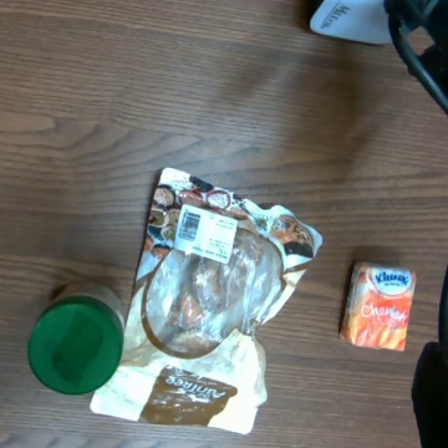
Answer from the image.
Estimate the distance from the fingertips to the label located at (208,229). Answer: The label located at (208,229) is located 24.8 cm from the end effector's fingertips.
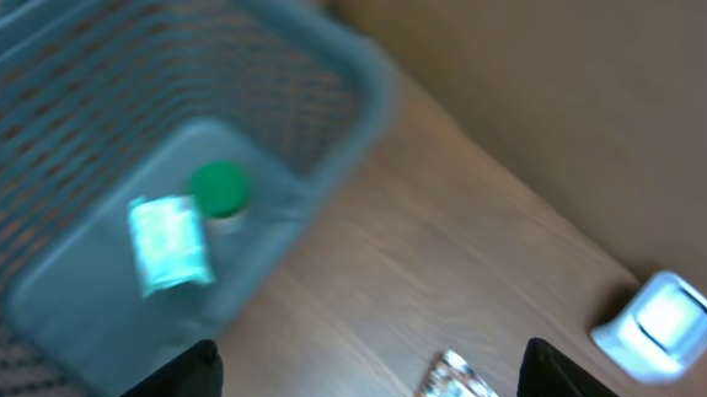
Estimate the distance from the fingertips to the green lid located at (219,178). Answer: The green lid located at (219,178) is located 40.6 cm from the end effector's fingertips.
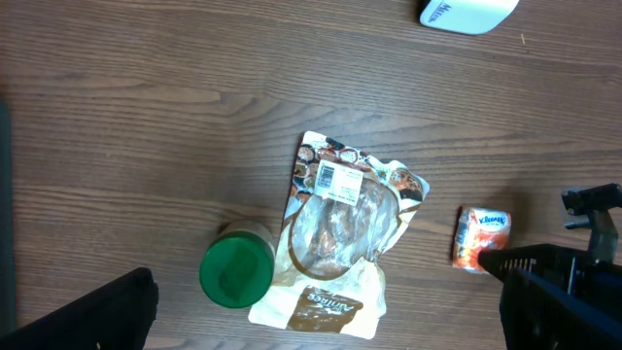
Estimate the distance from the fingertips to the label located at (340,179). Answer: The label located at (340,179) is located 24.8 cm from the end effector's fingertips.
